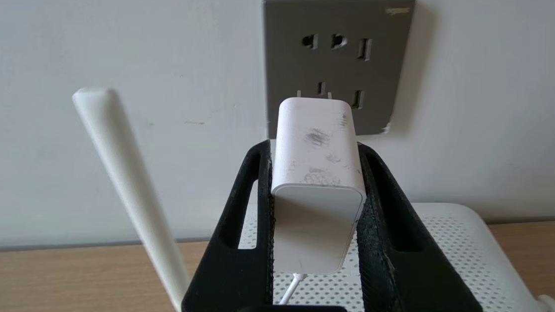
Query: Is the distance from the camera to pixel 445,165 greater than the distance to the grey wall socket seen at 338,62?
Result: yes
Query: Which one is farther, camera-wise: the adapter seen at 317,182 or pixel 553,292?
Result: Pixel 553,292 is more distant.
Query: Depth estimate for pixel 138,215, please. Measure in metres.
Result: Pixel 138,215 sits about 0.140 metres away.
